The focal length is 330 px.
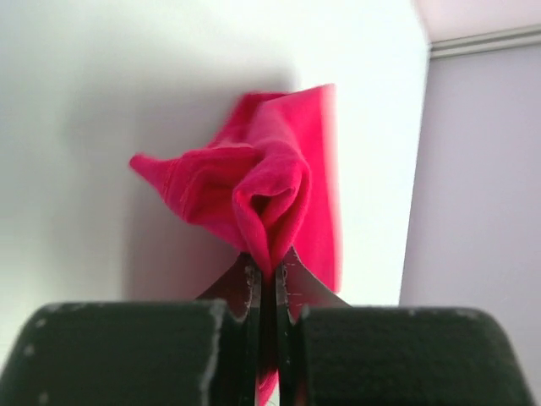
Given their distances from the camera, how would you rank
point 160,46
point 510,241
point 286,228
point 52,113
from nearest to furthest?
point 286,228 → point 52,113 → point 160,46 → point 510,241

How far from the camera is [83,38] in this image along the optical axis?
148 mm

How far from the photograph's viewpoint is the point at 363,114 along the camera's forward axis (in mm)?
430

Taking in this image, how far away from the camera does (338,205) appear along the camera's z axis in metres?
0.397

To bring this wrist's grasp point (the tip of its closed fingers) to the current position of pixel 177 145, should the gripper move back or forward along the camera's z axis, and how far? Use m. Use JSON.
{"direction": "forward", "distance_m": 0.047}

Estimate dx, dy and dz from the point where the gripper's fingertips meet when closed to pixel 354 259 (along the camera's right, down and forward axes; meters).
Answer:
(0.116, 0.057, 0.314)

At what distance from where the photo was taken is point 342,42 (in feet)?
1.168

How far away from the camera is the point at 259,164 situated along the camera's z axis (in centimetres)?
11.2

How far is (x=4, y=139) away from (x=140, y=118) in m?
0.062

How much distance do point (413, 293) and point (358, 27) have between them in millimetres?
568

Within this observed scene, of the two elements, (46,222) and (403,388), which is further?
(46,222)

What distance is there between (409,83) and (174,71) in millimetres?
523

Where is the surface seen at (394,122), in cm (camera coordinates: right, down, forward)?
(19.9, -13.8, 54.2)

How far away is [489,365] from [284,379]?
0.139ft

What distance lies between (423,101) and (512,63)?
17.6 centimetres

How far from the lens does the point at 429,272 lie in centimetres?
71.0

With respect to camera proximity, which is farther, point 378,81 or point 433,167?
point 433,167

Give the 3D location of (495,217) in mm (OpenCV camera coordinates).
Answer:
(440, 24, 648)

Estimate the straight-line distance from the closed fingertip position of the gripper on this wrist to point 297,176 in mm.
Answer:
52

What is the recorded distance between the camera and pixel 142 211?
183mm

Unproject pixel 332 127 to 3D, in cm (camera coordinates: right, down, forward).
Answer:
(6.5, -8.5, 36.0)

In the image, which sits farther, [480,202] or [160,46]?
[480,202]

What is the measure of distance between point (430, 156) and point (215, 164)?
707 mm

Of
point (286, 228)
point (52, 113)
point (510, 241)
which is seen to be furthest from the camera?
point (510, 241)

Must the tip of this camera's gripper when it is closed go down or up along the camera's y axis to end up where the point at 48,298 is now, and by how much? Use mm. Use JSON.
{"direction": "down", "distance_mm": 24}

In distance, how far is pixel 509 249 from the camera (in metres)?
0.633

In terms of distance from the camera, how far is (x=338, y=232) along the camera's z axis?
40.2 centimetres
